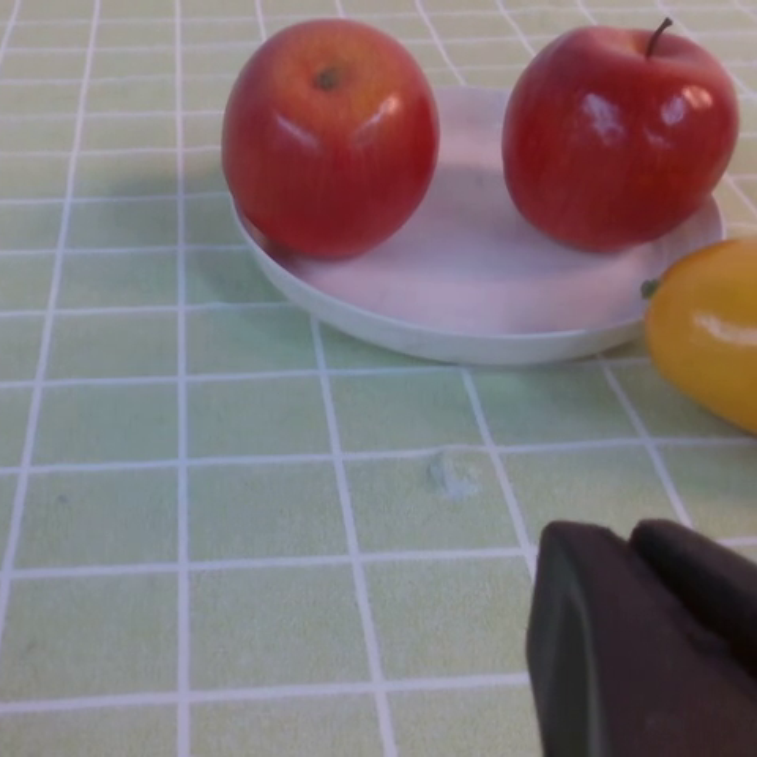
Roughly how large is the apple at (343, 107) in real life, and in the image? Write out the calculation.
Real span ≈ 8.1 cm
Endpoints: (276, 243), (382, 32)
Span in the image = √((382 − 276)² + (243 − 32)²) = 236 px
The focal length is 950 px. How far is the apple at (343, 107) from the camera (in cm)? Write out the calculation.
Distance from the camera = focal length × real span ÷ span in the image = 950 × 8.1 ÷ 236 = 32.6 cm
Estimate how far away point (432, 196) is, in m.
0.404
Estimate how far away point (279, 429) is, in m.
0.304
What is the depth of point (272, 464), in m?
0.293
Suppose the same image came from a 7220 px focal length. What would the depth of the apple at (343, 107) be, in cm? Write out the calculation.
Distance from the camera = focal length × real span ÷ span in the image = 7220 × 8.1 ÷ 236 = 247.8 cm
